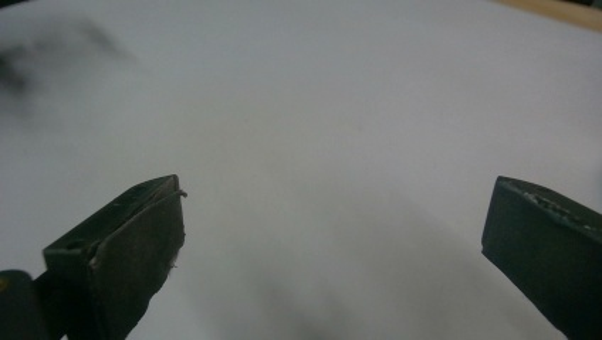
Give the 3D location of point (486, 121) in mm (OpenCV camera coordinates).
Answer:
(135, -35, 223)

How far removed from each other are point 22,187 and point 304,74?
0.228m

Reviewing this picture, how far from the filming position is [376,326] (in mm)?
143

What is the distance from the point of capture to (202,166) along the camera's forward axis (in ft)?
0.699

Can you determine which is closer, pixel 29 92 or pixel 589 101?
pixel 589 101

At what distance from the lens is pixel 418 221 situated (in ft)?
0.577

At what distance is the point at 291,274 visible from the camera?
6.37 inches

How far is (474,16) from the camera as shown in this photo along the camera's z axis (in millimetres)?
318

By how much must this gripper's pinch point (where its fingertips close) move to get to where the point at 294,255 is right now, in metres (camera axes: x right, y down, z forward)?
(-0.012, 0.041, 0.056)

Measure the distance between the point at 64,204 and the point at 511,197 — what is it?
0.795ft

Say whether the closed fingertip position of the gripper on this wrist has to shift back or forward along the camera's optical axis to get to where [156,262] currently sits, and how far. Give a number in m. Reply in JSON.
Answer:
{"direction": "back", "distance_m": 0.038}

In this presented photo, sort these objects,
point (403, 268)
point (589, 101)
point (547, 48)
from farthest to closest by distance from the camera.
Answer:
point (547, 48) > point (589, 101) > point (403, 268)

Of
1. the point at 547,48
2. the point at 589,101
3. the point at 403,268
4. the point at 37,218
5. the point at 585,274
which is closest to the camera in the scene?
the point at 585,274

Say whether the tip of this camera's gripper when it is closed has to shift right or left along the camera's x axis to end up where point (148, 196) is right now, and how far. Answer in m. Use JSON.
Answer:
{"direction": "left", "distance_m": 0.046}

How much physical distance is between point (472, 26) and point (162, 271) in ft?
1.154

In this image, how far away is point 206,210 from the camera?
19.1 cm

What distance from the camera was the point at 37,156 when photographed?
230 mm

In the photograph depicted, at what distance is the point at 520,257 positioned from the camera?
76 mm

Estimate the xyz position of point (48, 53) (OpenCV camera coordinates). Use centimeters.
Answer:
(-26.9, -12.5, 32.8)

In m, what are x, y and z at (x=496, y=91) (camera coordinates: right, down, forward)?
(0.155, -0.062, 0.242)

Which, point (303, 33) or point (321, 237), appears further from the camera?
point (303, 33)

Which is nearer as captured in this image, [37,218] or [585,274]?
[585,274]

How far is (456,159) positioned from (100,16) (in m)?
0.431

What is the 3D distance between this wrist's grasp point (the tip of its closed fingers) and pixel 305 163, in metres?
0.097

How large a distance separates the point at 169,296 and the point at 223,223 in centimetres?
4.8

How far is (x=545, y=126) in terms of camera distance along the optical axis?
0.707 feet

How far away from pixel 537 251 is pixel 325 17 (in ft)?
1.069
